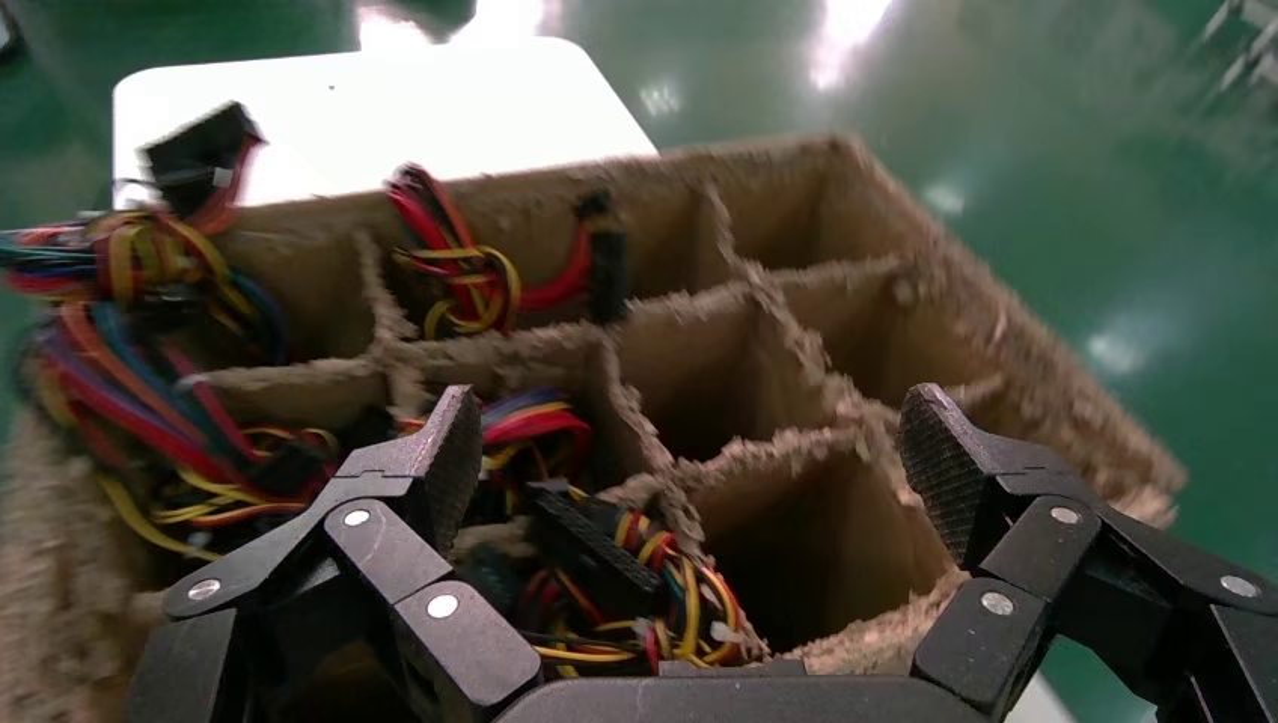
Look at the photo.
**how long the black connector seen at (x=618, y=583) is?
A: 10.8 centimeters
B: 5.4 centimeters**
B

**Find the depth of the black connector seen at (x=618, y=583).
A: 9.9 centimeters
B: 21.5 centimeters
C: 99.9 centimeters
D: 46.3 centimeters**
B

